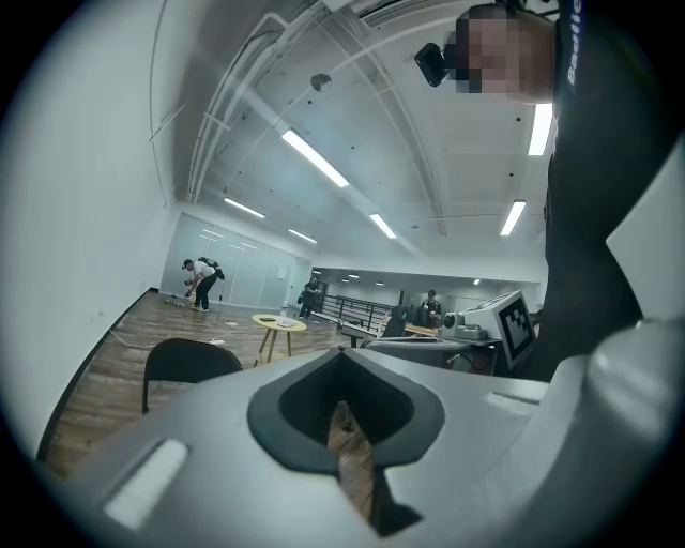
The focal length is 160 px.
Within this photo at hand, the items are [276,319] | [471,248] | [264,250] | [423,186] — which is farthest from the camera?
[264,250]

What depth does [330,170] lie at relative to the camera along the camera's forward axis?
203.0 centimetres

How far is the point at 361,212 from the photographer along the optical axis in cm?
441.2

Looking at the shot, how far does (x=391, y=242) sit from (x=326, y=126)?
3580 mm

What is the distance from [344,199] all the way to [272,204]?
2411 mm

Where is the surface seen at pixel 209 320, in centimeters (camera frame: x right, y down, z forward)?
(-262.8, 100.8, 264.7)

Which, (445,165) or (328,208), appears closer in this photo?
(445,165)

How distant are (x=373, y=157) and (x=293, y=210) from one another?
3341 mm

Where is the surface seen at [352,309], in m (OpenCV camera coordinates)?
(0.398, 1.312, 5.265)

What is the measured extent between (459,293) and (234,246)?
6855 millimetres

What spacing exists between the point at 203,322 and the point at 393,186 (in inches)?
181.21

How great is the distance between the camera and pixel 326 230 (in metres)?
5.945

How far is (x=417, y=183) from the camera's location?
8.964 ft

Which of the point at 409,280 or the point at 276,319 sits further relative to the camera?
the point at 409,280

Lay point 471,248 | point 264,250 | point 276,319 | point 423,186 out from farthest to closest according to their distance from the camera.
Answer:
1. point 264,250
2. point 471,248
3. point 423,186
4. point 276,319

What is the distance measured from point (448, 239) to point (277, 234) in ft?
18.179

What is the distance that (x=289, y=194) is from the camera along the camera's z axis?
428.8cm

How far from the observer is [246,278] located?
474.9 cm

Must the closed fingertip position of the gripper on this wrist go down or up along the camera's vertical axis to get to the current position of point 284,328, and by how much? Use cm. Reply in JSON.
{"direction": "down", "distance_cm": 48.9}

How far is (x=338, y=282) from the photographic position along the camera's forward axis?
5827 mm

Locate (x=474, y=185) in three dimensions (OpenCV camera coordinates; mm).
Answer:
(2363, -1497, 2179)

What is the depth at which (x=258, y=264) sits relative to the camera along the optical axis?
5.054 meters

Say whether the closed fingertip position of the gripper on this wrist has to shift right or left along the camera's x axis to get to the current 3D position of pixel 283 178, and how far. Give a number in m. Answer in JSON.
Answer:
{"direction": "left", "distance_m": 1.442}

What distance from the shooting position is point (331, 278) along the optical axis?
5.963 m

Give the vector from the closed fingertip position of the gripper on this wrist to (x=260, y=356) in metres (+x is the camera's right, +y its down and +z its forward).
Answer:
(-0.888, 0.903, 1.446)

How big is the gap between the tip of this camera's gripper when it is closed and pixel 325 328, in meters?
4.857

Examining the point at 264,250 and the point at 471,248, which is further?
the point at 264,250
